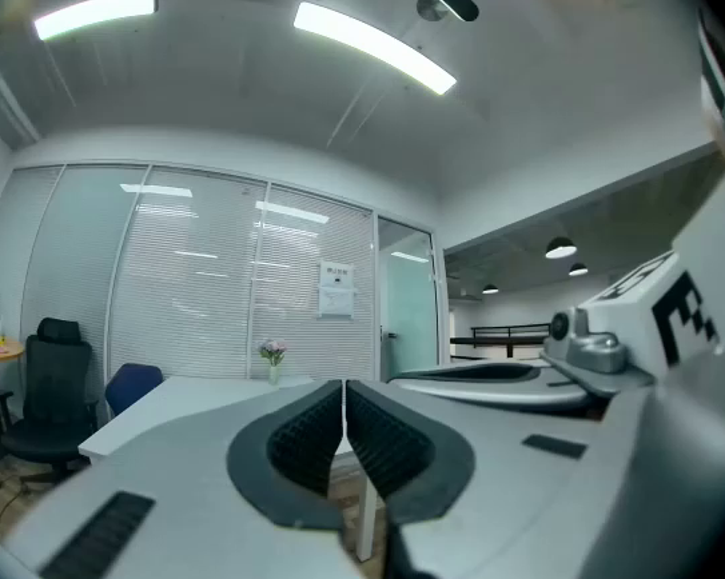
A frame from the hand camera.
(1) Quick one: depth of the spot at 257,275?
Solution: 139 centimeters
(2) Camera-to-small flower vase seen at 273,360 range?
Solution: 121 centimeters
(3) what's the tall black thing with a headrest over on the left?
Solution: It's an office chair.
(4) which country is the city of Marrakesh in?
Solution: Marrakesh is in Morocco.
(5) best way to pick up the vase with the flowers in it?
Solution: grip the vase gently, keep it upright
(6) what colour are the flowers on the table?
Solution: pale pink
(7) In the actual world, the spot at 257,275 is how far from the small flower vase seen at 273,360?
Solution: 65 centimeters
